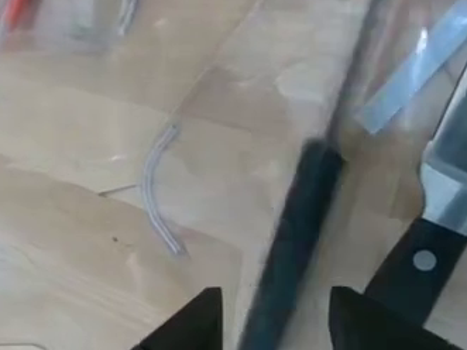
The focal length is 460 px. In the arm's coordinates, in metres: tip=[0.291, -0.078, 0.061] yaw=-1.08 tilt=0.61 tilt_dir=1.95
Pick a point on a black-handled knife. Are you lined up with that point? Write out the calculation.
Black-handled knife: at (440, 239)
Where the gripper would land, going straight down: (363, 237)
Gap right in the image ≈ 0.028 m
Gap up in the image ≈ 0.009 m
Image right, in the arm's axes = (cos(yaw), sin(yaw)) = (cos(-1.08), sin(-1.08)) = (0.471, -0.882)
Image up, in the arm's axes = (-sin(yaw), cos(yaw)) = (0.882, 0.471)
Move = gap right · image right + gap up · image up = 0.028 · (0.471, -0.882) + 0.009 · (0.882, 0.471) = (0.021, -0.020) m
New position = tip + move = (0.291, -0.078) + (0.021, -0.020) = (0.312, -0.098) m
Distance to move = √(0.021² + (-0.020)²) = 0.029 m
Lined up (within 0.02 m)? 0.029 ≥ 0.02, so no
